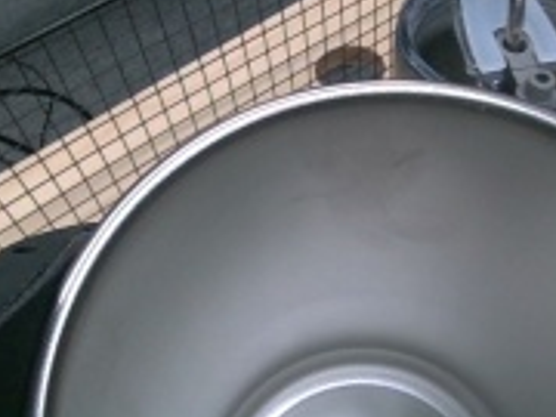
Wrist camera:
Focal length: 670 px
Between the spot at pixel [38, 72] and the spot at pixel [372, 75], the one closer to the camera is the spot at pixel [372, 75].
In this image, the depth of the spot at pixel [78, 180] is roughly 0.444 m.
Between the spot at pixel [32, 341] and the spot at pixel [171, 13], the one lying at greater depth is the spot at pixel [171, 13].
